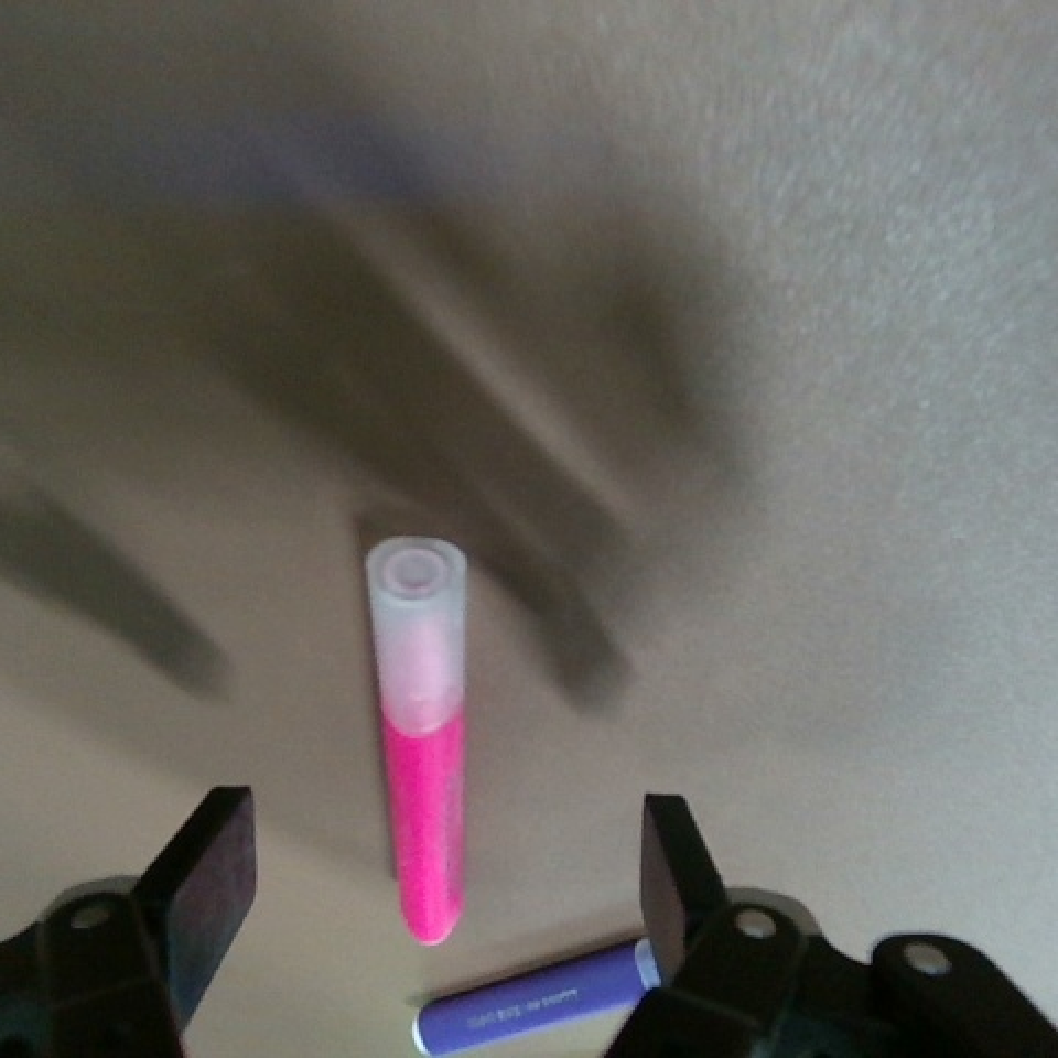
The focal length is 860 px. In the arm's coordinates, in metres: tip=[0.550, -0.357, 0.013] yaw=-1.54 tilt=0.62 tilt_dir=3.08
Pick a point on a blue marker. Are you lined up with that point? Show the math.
Blue marker: at (598, 981)
Going straight down, the gripper lands at: (453, 795)
Error right in the picture ≈ 0.037 m
Error up in the picture ≈ -0.104 m
Picture right, in the arm's axes = (cos(yaw), sin(yaw)) = (cos(-1.54), sin(-1.54)) = (0.031, -1.000)
Picture up, in the arm's axes = (-sin(yaw), cos(yaw)) = (1.000, 0.031)
Move = error right * picture right + error up * picture up = 0.037 * (0.031, -1.000) + (-0.104) * (1.000, 0.031) = (-0.103, -0.040) m
Goal = tip + move = (0.550, -0.357) + (-0.103, -0.040) = (0.447, -0.397) m
Distance to move = sqrt((-0.103)^2 + (-0.040)^2) = 0.110 m
Lined up (within 0.02 m)? 0.110 >= 0.02, so no
